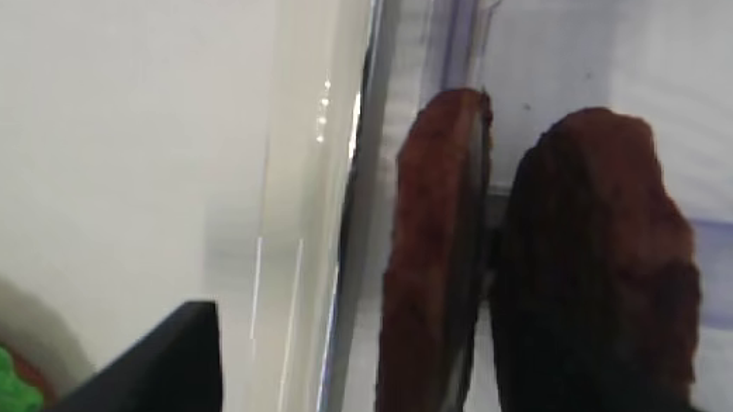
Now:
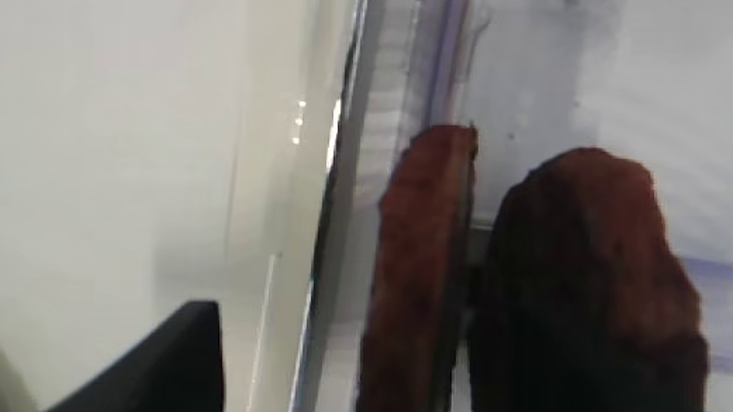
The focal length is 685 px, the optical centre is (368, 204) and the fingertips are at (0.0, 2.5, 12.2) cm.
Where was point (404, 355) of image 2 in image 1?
[421, 286]
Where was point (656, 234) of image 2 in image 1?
[654, 180]
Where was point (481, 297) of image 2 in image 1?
[501, 256]
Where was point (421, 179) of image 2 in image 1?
[434, 131]
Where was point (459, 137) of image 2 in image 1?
[468, 96]
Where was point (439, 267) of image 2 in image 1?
[451, 207]
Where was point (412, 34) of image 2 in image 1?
[430, 12]
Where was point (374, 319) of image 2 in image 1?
[394, 259]
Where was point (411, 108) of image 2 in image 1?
[430, 83]
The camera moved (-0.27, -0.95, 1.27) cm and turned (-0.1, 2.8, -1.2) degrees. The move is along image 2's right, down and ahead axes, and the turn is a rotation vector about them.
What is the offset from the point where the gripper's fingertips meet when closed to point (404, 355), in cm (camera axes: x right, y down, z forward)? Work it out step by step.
In image 1: (421, 286)
Lens distortion: small
Without the rotation = (421, 286) rotated by (0.1, -2.8, 1.2) degrees = (386, 285)
Shift in y = 285 − 355 = -70 px
Pixels from centre = 285 − 204 = 81 px
Depth = (focal length × move down − pixels from centre × move ahead) / shift = (685 × (-0.95) − 81 × 1.27) / (-70) = (-650.75 − 102.87) / (-70) = -753.62 / (-70) = 10.8 cm
Right of the camera = (x − centre x) × depth / focal length = (404 − 368) × 10.8 / 685 = 0.6 cm
Down from the camera = (y − centre y) × depth / focal length = (355 − 204) × 10.8 / 685 = 2.4 cm
Offset = (right, down, depth) − fingertips = (0.6, 2.4, 10.8) − (0.0, 2.5, 12.2) = (0.6, -0.1, -1.4) cm
Between the fingers? yes
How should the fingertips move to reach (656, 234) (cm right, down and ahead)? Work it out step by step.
In image 1: (654, 180)
Lens distortion: small
Without the rotation = (654, 180) rotated by (0.1, -2.8, 1.2) degrees = (616, 185)
Shift in y = 185 − 234 = -49 px
Pixels from centre = 185 − 204 = -19 px
Depth = (focal length × move down − pixels from centre × move ahead) / shift = (685 × (-0.95) − (-19) × 1.27) / (-49) = (-650.75 − (-24.13)) / (-49) = -626.62 / (-49) = 12.8 cm
Right of the camera = (x − centre x) × depth / focal length = (656 − 368) × 12.8 / 685 = 5.4 cm
Down from the camera = (y − centre y) × depth / focal length = (234 − 204) × 12.8 / 685 = 0.6 cm
Offset = (right, down, depth) − fingertips = (5.4, 0.6, 12.8) − (0.0, 2.5, 12.2) = (5.4, -1.9, 0.6) cm
Between the fingers? no
